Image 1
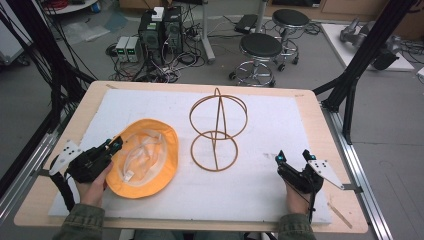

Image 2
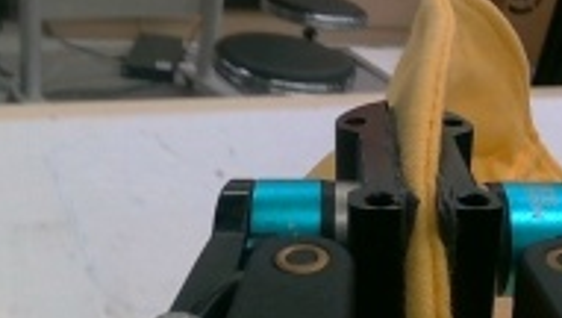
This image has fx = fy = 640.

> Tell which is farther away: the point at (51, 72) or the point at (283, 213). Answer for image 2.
the point at (51, 72)
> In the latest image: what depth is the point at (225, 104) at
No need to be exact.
around 0.49 m
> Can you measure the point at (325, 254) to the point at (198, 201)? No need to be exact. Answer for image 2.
around 0.29 m
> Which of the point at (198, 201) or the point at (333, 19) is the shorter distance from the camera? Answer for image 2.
the point at (198, 201)
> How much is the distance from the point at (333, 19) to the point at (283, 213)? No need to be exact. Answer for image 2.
around 1.76 m
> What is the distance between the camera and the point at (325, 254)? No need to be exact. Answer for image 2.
around 0.07 m
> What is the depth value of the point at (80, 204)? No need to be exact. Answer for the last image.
around 0.34 m
